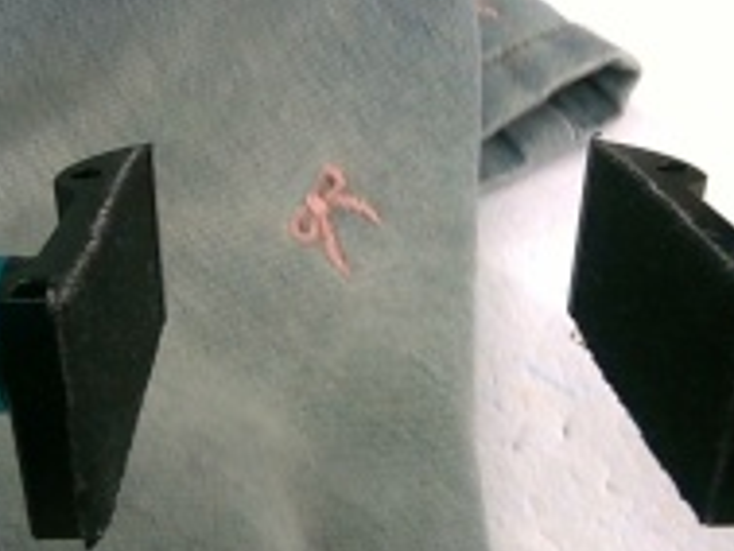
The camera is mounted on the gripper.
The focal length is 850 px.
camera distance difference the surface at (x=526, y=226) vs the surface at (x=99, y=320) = 11 centimetres
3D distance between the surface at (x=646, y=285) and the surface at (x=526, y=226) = 10 centimetres
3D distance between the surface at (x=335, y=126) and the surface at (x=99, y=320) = 10 centimetres
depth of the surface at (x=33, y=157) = 16 centimetres
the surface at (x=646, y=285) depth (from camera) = 10 centimetres
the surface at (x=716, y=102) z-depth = 21 centimetres
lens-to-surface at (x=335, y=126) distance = 18 centimetres
